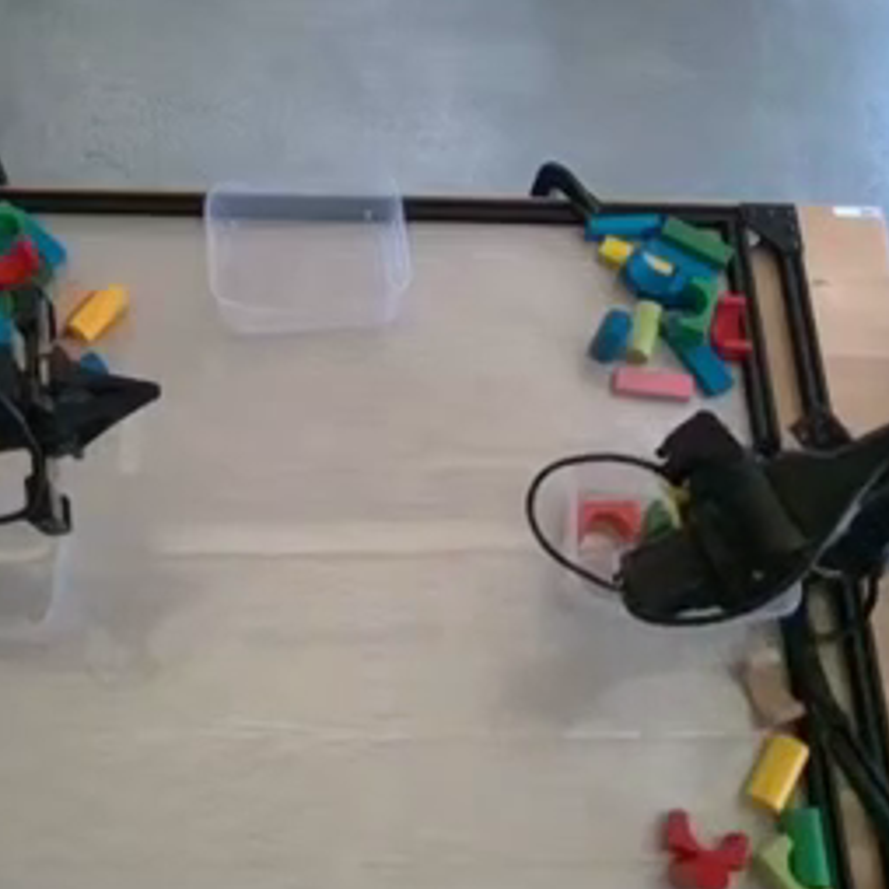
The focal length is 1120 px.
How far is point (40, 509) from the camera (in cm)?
75.3
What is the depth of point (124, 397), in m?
0.799
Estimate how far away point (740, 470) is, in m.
0.719
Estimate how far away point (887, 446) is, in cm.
69.7
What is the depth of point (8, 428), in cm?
77.2
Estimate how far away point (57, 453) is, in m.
0.792
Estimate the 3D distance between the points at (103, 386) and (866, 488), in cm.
51.0
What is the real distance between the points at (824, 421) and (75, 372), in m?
0.565
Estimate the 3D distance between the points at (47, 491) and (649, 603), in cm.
42.9
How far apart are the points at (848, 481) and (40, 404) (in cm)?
54.2
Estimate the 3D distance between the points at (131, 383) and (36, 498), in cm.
10.8
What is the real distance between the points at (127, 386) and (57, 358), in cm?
5.3
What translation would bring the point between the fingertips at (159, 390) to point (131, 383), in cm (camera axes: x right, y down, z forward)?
-1.9, -0.5, -0.6
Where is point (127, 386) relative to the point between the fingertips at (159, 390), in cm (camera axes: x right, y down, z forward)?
-2.2, -0.3, -0.8
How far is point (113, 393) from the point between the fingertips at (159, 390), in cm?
3.4
